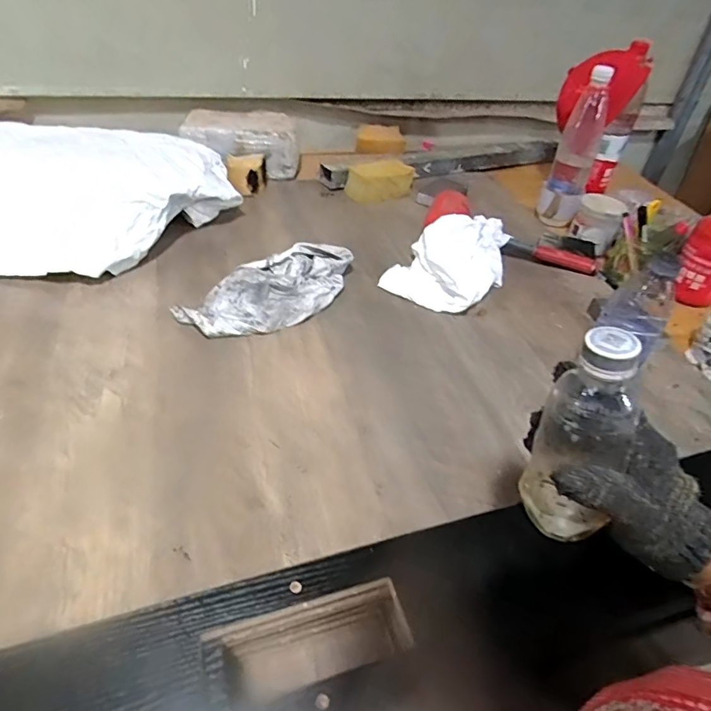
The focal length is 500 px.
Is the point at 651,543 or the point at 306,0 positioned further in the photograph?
the point at 306,0

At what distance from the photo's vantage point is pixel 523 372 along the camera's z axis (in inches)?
27.35

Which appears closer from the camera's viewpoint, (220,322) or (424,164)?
(220,322)

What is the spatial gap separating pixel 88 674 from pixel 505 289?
73.7 cm

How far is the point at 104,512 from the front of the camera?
480 mm

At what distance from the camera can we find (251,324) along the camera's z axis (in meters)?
0.680

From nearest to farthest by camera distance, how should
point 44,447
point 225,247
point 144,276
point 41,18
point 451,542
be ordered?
point 451,542, point 44,447, point 144,276, point 225,247, point 41,18

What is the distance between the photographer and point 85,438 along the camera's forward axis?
21.08 inches

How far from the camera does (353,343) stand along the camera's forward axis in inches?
26.97

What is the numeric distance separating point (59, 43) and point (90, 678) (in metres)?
1.175

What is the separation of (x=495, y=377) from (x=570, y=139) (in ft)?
2.040

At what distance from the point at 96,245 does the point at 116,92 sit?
55.6 centimetres

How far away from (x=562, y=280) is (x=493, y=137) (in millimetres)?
691

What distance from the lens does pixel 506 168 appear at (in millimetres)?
1263

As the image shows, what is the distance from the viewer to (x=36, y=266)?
730 millimetres

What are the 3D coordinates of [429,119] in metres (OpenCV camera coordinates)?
(0.191, -0.612, 1.292)

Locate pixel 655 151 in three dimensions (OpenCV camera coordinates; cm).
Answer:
(93.4, -63.7, 155.1)

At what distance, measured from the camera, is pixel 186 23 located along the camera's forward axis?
1.129 m

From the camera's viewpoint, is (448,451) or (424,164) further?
(424,164)

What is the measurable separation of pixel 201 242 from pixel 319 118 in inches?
20.85

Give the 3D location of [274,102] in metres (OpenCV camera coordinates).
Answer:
(-0.184, -0.575, 1.130)

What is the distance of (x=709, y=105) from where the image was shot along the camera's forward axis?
1514mm

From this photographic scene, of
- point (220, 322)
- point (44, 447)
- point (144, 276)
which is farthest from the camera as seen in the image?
point (144, 276)
